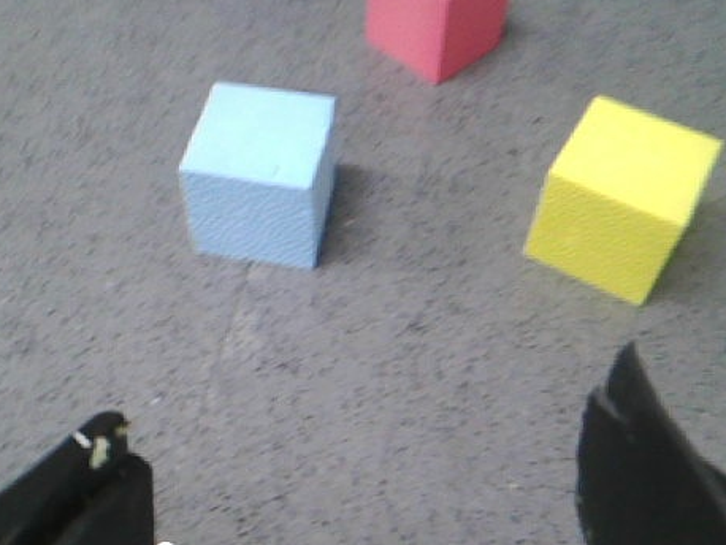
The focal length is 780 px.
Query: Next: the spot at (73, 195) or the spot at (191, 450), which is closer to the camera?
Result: the spot at (191, 450)
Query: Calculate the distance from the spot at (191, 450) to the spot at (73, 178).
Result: 17.1 centimeters
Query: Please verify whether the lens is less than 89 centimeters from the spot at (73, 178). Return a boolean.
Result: true
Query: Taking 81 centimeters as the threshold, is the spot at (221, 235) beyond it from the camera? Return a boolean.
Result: false
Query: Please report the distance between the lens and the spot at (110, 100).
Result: 44.5 centimeters
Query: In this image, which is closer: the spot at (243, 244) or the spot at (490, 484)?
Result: the spot at (490, 484)
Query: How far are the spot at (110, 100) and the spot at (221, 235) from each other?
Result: 13.7 centimeters
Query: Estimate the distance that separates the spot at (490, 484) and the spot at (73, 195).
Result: 25.0 centimeters
